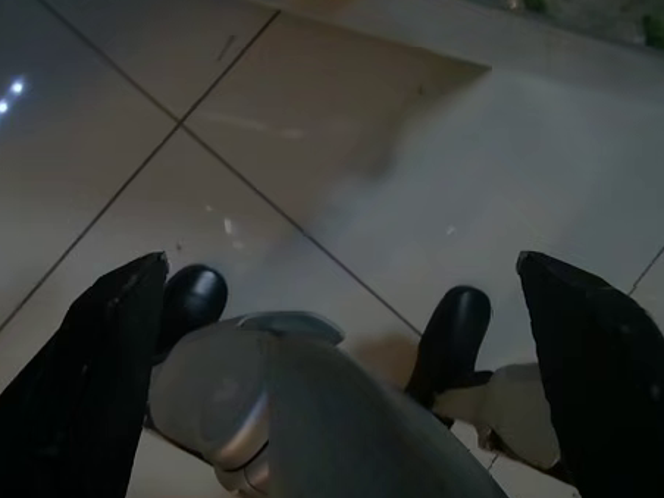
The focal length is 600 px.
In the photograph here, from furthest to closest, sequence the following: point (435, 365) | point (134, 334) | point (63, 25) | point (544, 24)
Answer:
point (435, 365), point (63, 25), point (544, 24), point (134, 334)

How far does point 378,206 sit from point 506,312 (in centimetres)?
21.8

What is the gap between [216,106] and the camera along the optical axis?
0.625 meters

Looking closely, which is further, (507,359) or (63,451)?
(507,359)

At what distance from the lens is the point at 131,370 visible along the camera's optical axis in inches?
3.72

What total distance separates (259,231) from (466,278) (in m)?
0.260

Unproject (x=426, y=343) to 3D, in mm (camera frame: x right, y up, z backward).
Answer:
(112, -111, -729)

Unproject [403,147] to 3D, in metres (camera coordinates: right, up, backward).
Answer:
(0.081, 0.116, -0.685)

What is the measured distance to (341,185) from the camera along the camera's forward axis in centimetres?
67.3

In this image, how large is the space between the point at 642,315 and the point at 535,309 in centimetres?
2.6

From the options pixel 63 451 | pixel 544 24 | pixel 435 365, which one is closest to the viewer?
pixel 63 451

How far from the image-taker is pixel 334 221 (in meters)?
0.676

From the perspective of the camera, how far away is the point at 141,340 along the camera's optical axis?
101mm

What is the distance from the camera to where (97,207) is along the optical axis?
608mm

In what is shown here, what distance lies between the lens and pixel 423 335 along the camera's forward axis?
73.1cm

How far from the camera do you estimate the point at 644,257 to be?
81.4 cm

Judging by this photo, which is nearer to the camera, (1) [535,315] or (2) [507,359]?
(1) [535,315]

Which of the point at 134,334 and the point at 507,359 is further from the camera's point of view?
the point at 507,359

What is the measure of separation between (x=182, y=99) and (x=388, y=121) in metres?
0.227

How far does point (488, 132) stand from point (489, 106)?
3.1cm

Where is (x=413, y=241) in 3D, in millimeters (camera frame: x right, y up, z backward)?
(94, 9, -708)

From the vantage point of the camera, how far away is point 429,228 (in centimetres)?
71.1

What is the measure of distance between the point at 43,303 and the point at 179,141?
0.705ft
